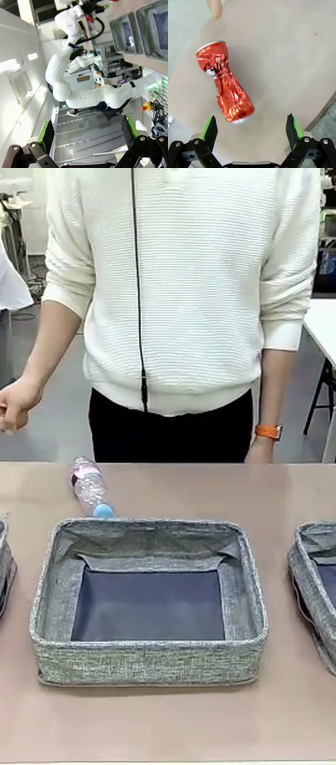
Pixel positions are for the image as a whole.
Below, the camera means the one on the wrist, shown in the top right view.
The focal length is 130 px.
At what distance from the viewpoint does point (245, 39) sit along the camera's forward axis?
0.215 meters

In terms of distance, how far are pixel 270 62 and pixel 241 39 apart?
0.066 meters

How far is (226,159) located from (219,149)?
0.033 meters

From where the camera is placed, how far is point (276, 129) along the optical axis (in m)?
0.237

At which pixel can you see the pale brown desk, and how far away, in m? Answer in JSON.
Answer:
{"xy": [288, 52], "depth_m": 0.216}

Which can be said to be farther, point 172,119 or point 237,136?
point 172,119

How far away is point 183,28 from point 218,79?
1.202 m

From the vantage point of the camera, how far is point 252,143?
0.244 m

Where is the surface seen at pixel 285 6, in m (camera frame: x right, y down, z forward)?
(0.065, -0.145, 0.202)

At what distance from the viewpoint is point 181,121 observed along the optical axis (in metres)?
0.243

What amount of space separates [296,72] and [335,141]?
0.138 metres

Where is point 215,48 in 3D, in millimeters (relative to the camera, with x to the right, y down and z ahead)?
(-51, -51, 170)

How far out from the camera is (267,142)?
0.243 m

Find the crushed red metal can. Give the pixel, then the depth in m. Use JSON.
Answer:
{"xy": [224, 82], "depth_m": 0.187}

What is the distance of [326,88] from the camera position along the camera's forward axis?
22.2 cm

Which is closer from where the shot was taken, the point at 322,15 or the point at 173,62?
the point at 322,15

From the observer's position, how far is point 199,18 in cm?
103.0

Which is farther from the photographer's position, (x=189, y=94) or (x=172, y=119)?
(x=172, y=119)

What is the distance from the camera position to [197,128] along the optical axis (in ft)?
0.798
